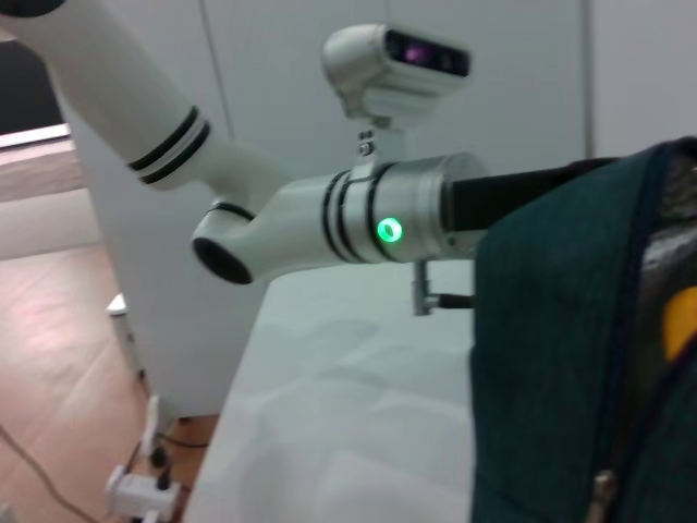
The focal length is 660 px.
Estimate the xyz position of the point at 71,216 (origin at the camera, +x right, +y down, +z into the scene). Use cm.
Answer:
(-127.9, -21.2, 298.8)

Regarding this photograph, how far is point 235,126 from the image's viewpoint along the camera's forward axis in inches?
48.95

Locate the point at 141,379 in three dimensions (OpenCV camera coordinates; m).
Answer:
(-0.565, 0.306, 1.744)

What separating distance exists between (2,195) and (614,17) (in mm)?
2959

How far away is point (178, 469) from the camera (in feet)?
4.551

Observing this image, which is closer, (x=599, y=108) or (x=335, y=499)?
(x=335, y=499)

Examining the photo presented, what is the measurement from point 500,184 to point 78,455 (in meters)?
1.443

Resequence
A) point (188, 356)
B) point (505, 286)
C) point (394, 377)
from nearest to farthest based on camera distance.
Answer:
point (505, 286)
point (394, 377)
point (188, 356)

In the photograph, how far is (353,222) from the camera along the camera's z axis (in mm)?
336

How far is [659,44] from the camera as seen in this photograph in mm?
928

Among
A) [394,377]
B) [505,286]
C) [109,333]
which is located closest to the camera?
[505,286]

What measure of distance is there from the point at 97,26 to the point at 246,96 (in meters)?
0.890

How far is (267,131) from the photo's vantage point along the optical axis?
4.086 ft

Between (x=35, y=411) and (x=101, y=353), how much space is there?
270 millimetres

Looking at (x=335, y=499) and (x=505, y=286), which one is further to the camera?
(x=335, y=499)

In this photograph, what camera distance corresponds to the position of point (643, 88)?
1.004 m

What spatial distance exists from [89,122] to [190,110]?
0.055 m

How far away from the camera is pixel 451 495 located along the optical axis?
14.43 inches

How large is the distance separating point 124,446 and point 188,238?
0.508 metres

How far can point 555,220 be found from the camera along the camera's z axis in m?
0.200

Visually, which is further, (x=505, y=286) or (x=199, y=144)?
(x=199, y=144)

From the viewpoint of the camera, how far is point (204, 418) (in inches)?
60.69

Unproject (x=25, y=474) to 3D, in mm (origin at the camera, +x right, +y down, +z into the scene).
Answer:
(-716, 457, 1442)
